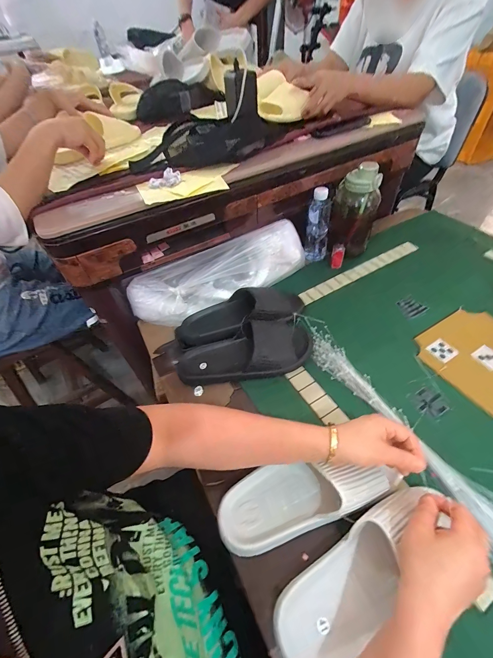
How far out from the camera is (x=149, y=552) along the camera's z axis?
32.9cm

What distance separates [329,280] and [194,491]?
1.855 feet

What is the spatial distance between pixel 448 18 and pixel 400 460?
122.5cm

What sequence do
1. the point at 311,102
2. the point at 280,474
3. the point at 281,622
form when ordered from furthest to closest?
1. the point at 311,102
2. the point at 280,474
3. the point at 281,622

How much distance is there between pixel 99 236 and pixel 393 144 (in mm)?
777

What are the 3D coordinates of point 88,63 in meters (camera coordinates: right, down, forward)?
(-0.740, -1.241, 1.340)

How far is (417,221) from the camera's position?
915 millimetres

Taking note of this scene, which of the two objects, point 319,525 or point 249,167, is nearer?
point 319,525

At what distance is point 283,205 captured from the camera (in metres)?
0.680

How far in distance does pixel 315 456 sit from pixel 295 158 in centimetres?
61.9

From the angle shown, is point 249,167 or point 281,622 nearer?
point 281,622

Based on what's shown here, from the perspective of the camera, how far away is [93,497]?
0.272 meters

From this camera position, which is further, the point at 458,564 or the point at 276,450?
the point at 276,450

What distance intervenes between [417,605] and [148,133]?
1.032 metres

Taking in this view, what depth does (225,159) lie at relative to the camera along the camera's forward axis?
605 millimetres

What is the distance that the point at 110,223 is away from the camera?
0.502 meters

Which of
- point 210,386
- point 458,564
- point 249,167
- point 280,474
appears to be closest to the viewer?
point 458,564

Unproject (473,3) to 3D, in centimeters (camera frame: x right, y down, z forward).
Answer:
(63.4, -91.1, 80.2)

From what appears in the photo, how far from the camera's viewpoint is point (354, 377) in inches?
20.84

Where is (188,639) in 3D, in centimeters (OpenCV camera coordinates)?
(-6.0, 32.0, 29.5)

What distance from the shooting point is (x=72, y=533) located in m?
0.244

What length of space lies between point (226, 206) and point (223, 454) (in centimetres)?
48.4

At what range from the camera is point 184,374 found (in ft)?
1.856
